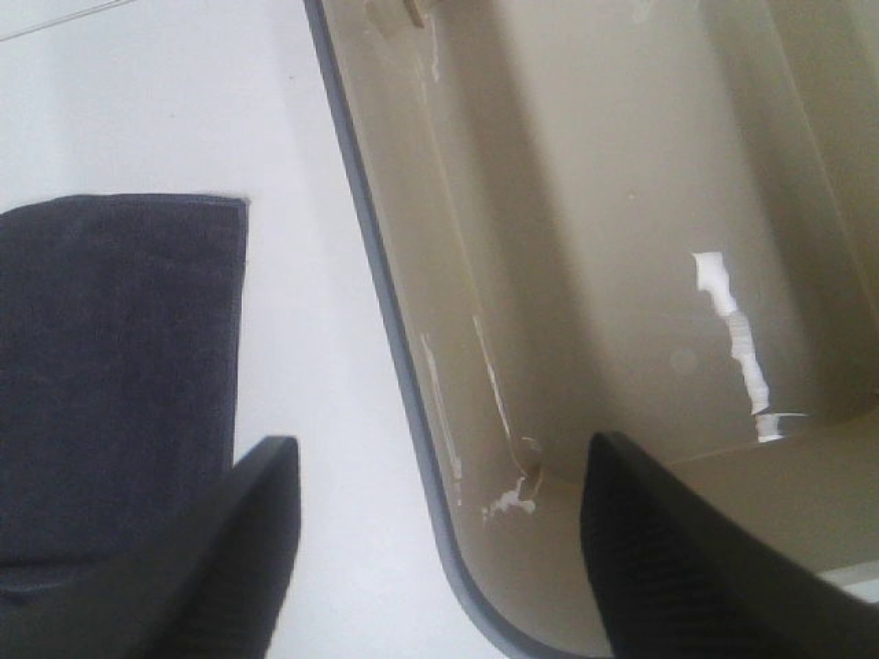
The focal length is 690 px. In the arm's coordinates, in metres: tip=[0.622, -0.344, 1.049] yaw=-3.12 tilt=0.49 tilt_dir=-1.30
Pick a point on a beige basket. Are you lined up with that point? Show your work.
Beige basket: at (618, 247)
Where the gripper would land: (489, 411)
Gap right in the image ≈ 0.074 m
Gap up in the image ≈ 0.093 m
Image right, in the arm's axes = (cos(yaw), sin(yaw)) = (cos(-3.12), sin(-3.12)) = (-1.000, -0.022)
Image up, in the arm's axes = (-sin(yaw), cos(yaw)) = (0.022, -1.000)
Move = gap right × image right + gap up × image up = 0.074 × (-1.000, -0.022) + 0.093 × (0.022, -1.000) = (-0.072, -0.095) m
New position = tip + move = (0.622, -0.344) + (-0.072, -0.095) = (0.550, -0.439) m
Length of the move = √((-0.072)² + (-0.095)²) = 0.119 m
Lined up (within 0.02 m)? 0.119 ≥ 0.02, so no
